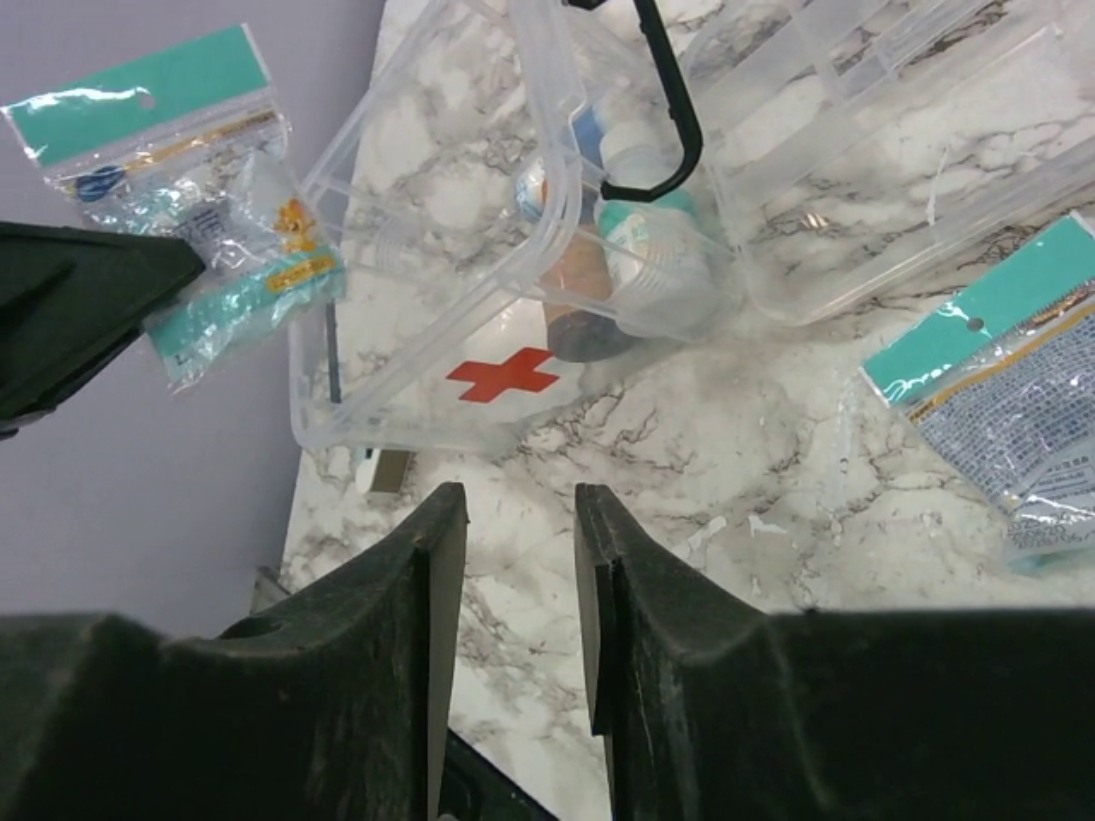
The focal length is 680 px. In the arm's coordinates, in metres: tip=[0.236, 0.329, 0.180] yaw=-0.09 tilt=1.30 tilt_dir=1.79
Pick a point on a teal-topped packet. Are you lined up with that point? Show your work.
Teal-topped packet: pixel (165, 144)
Spot straight below the gripper: (850, 538)
Gap right in the image ≈ -0.105 m
Gap up in the image ≈ 0.123 m
Image right, in the arm's axes = (cos(yaw), sin(yaw)) = (cos(-0.09), sin(-0.09)) = (0.996, -0.090)
Image up, in the arm's axes = (-sin(yaw), cos(yaw)) = (0.090, 0.996)
Move = gap right · image right + gap up · image up = -0.105 · (0.996, -0.090) + 0.123 · (0.090, 0.996) = (-0.094, 0.132) m
Goal = tip + move = (0.236, 0.329) + (-0.094, 0.132) = (0.142, 0.461) m
Distance to move = √((-0.094)² + 0.132²) = 0.162 m
Lined up (within 0.02 m)? 0.162 ≥ 0.02, so no
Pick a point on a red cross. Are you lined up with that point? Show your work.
Red cross: pixel (519, 375)
Spot straight below the gripper: (850, 538)
Gap right in the image ≈ -0.123 m
Gap up in the image ≈ 0.085 m
Image right, in the arm's axes = (cos(yaw), sin(yaw)) = (cos(-0.09), sin(-0.09)) = (0.996, -0.090)
Image up, in the arm's axes = (-sin(yaw), cos(yaw)) = (0.090, 0.996)
Move = gap right · image right + gap up · image up = -0.123 · (0.996, -0.090) + 0.085 · (0.090, 0.996) = (-0.115, 0.096) m
Goal = tip + move = (0.236, 0.329) + (-0.115, 0.096) = (0.121, 0.425) m
Distance to move = √((-0.115)² + 0.096²) = 0.150 m
Lined up (within 0.02 m)? 0.150 ≥ 0.02, so no
